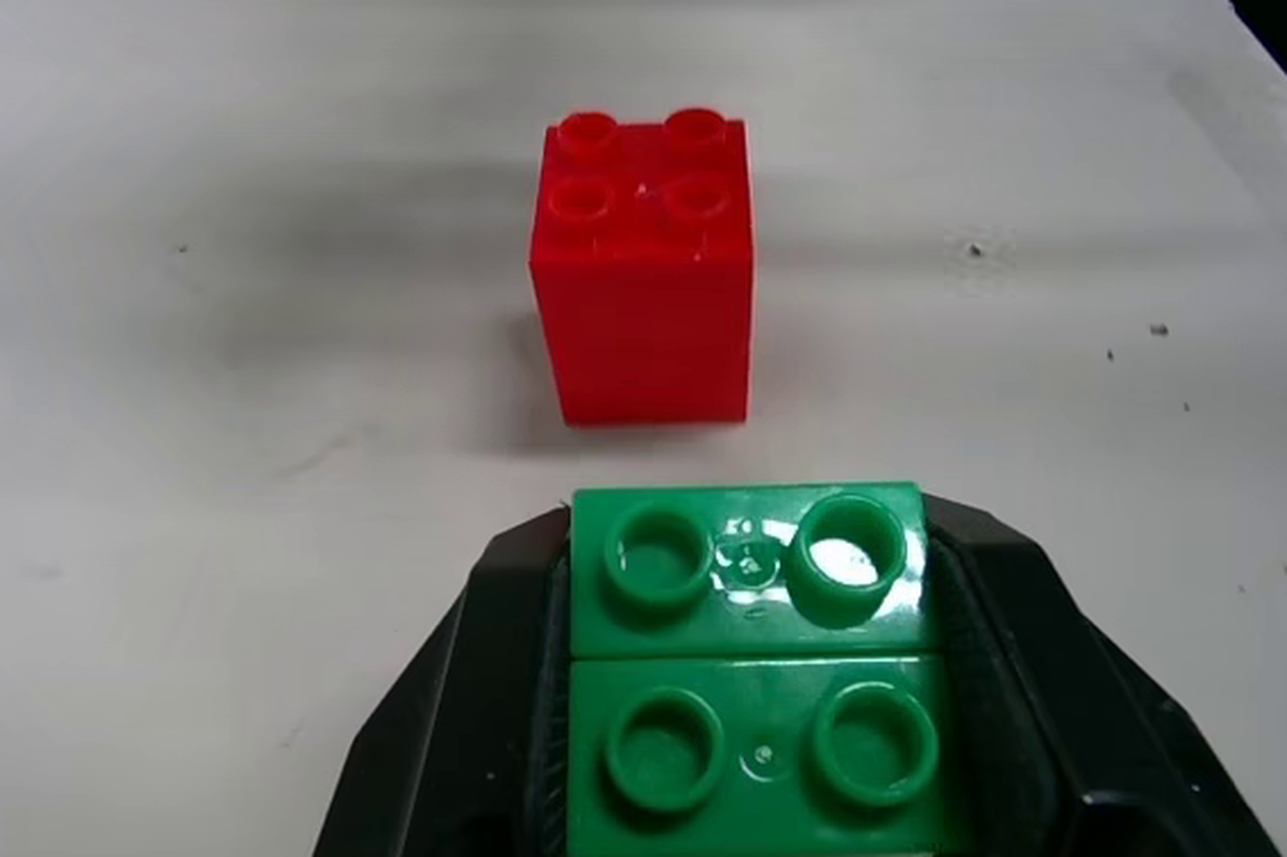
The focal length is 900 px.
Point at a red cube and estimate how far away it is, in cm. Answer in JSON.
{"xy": [644, 212], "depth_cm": 12.4}
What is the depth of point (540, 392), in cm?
15.4
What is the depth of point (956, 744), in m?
0.07
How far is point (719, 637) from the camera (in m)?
0.08
